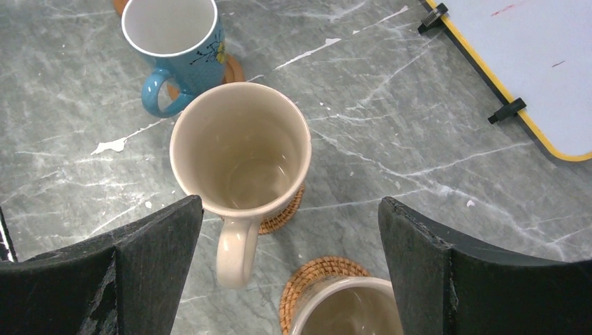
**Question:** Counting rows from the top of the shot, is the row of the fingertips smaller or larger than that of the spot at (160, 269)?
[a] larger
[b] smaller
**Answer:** b

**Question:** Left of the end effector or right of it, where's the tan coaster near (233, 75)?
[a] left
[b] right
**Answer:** a

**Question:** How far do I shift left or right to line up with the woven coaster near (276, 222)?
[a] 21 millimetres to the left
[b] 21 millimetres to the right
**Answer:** a

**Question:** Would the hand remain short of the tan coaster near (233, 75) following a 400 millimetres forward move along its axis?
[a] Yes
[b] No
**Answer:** b

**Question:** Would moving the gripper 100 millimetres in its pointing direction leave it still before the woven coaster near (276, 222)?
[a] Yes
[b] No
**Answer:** b

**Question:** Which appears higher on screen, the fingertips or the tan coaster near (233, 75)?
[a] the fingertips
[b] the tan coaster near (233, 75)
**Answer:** b

